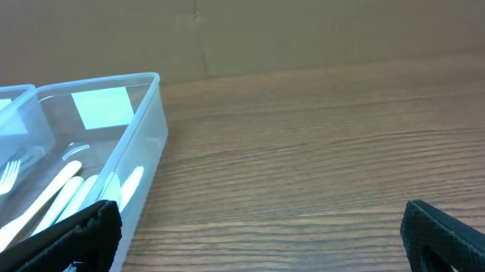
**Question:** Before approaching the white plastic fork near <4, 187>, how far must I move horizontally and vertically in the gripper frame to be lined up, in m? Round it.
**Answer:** left by 0.33 and down by 0.18

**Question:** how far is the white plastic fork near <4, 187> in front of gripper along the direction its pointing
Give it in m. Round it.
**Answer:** 0.23

